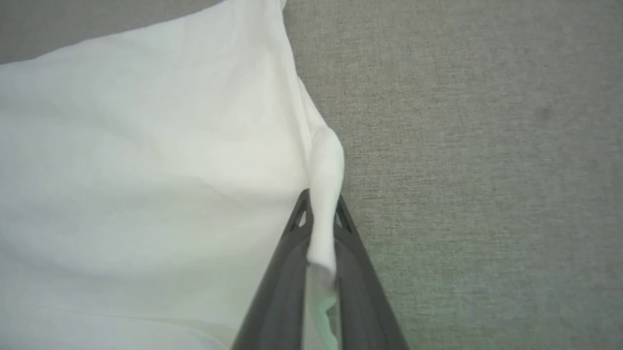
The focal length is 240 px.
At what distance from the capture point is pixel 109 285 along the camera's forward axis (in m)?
0.133

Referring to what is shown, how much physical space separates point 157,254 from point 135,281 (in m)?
0.022

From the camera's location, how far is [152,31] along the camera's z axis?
0.167m

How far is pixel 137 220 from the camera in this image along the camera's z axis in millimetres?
141

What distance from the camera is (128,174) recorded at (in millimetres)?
145

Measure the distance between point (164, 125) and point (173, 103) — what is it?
1.6 centimetres

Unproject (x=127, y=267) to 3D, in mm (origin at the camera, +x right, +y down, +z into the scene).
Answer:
(-102, 52, 130)

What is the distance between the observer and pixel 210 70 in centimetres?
15.6

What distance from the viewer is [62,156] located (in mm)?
157

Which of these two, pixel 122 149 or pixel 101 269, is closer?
pixel 101 269

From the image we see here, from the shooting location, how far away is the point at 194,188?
129 mm

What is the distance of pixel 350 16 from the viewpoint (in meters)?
0.150

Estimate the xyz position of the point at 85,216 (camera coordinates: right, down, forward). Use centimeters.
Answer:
(-14.0, 2.6, 14.3)

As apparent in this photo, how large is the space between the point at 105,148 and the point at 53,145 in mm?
48

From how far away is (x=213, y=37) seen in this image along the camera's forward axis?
159mm

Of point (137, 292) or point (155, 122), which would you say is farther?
point (155, 122)

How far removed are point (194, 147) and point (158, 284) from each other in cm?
7.9

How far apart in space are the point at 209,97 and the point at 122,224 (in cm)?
9.3

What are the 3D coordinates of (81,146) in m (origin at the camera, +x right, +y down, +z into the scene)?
(-0.156, -0.020, 0.157)

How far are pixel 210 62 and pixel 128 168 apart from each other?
0.085 meters

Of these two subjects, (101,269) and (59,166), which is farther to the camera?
(59,166)
